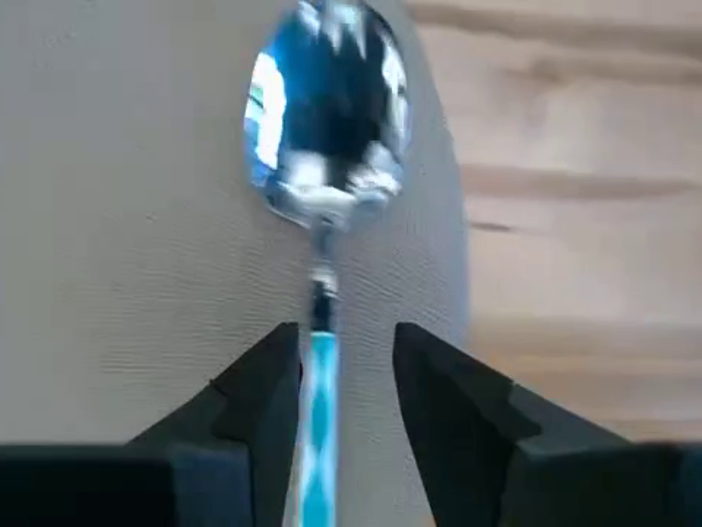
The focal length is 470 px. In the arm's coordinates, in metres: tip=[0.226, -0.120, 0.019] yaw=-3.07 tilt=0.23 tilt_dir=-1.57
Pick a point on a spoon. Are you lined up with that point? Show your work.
Spoon: at (325, 132)
Spot straight below the gripper: (342, 309)
Offset right in the picture ≈ -0.006 m
Offset up in the picture ≈ 0.052 m
Picture right, in the arm's axes = (cos(yaw), sin(yaw)) = (cos(-3.07), sin(-3.07)) = (-0.997, -0.072)
Picture up, in the arm's axes = (-sin(yaw), cos(yaw)) = (0.072, -0.997)
Move = offset right * picture right + offset up * picture up = -0.006 * (-0.997, -0.072) + 0.052 * (0.072, -0.997) = (0.010, -0.051) m
Target = tip + move = (0.226, -0.120) + (0.010, -0.051) = (0.236, -0.171) m
Length of the move = sqrt(0.010^2 + (-0.051)^2) = 0.052 m
Lined up (within 0.02 m)? 0.052 >= 0.02, so no
